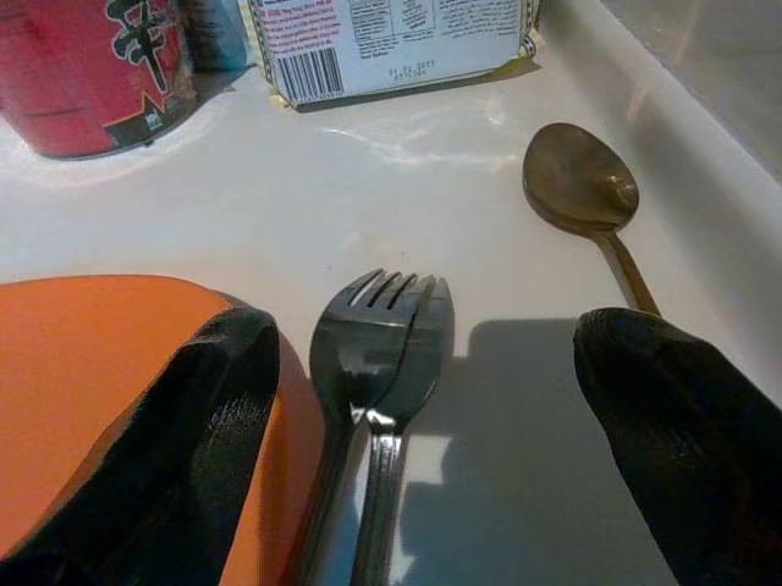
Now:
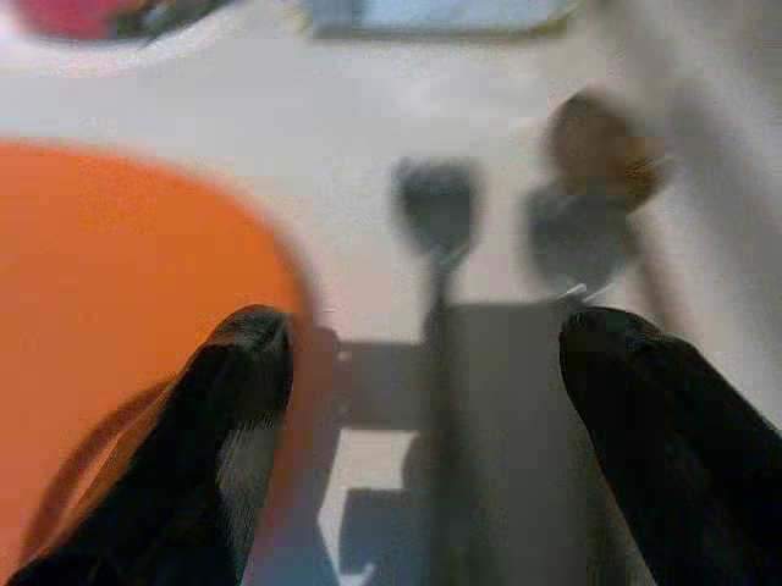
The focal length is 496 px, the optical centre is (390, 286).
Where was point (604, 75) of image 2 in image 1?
[574, 99]
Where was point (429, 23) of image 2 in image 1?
[401, 81]
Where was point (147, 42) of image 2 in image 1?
[145, 144]
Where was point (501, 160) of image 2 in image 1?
[489, 200]
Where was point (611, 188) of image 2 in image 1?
[598, 211]
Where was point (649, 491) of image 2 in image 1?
on the gripper
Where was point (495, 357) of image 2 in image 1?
[510, 398]
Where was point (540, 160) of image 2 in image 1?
[526, 194]
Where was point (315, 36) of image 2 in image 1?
[298, 110]
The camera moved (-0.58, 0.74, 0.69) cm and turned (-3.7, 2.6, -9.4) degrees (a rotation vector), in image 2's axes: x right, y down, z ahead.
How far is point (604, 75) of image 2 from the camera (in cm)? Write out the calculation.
Same point in image 1: (574, 99)
Lens distortion: small
With the camera's turn undone = (574, 99) rotated by (3.7, -2.6, 9.4) degrees = (584, 97)
Disparity in y = 97 - 75 = 22 px
Pixels from centre = 97 - 286 = -189 px
Depth = (focal length * move down - pixels from centre * move ahead) / disparity = (496 * 0.74 - (-189) * 0.69) / 22 = (367.04 - (-130.41)) / 22 = 497.45 / 22 = 22.6 cm
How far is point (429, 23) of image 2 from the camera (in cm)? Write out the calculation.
Same point in image 1: (401, 81)
Lens distortion: small
With the camera's turn undone = (401, 81) rotated by (3.7, -2.6, 9.4) degrees = (416, 46)
Disparity in y = 46 - 23 = 23 px
Pixels from centre = 46 - 286 = -240 px
Depth = (focal length * move down - pixels from centre * move ahead) / disparity = (496 * 0.74 - (-240) * 0.69) / 23 = (367.04 - (-165.6)) / 23 = 532.64 / 23 = 23.2 cm
